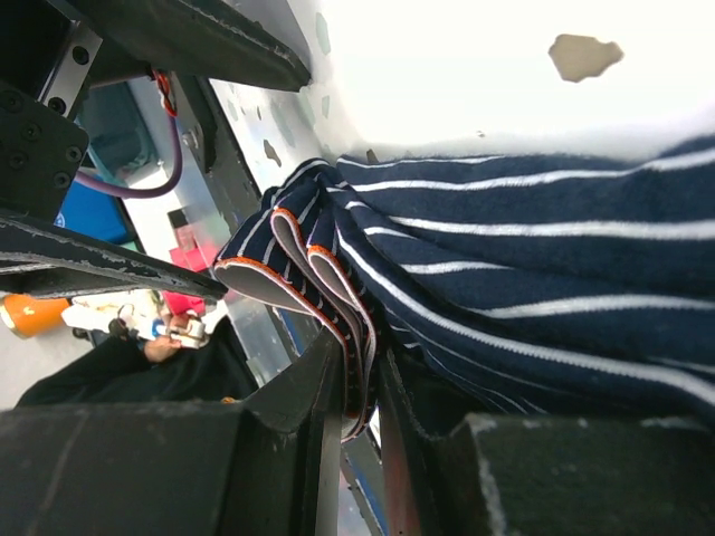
What depth does the camera see the spot at [230, 185] at?
1) 11 in
2) 22 in
1) 11 in
Looking at this photo, is the spot at [93, 389] or the spot at [260, 51] farther from where the picture was taken?
1) the spot at [93, 389]
2) the spot at [260, 51]
1) the spot at [93, 389]
State how much farther from the camera the spot at [343, 270] is than the spot at [664, 209].
1) 5 in
2) 2 in
3) 9 in
2) 2 in
Out of the spot at [167, 66] and the spot at [280, 281], which one is the farther away?
1) the spot at [280, 281]
2) the spot at [167, 66]
2) the spot at [167, 66]
